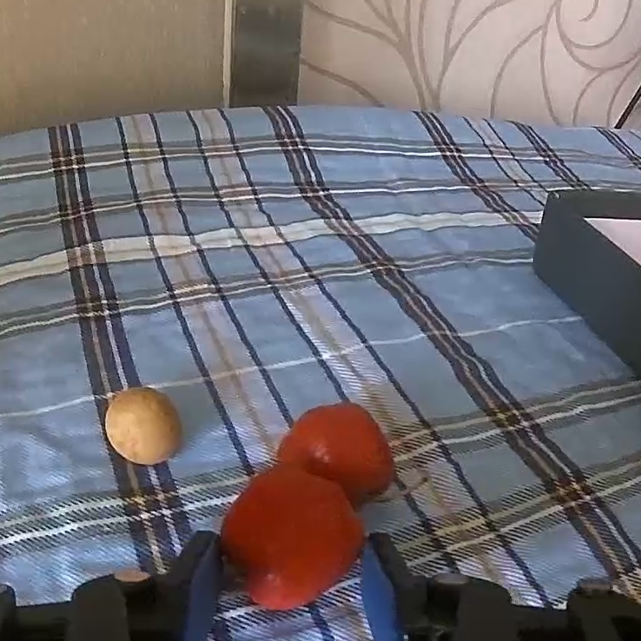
Q: If a person carried the pale tan fruit at [142, 426] to the plaid cloth at [208, 270], would they be moving it farther from the camera or closer to the camera?
A: farther
Q: Down or up in the picture: which way must the plaid cloth at [208, 270] go to end up at the pale tan fruit at [142, 426]?
A: down
Q: Which way sideways should the pale tan fruit at [142, 426] move so that it sits halfway across the photo horizontally?
A: right
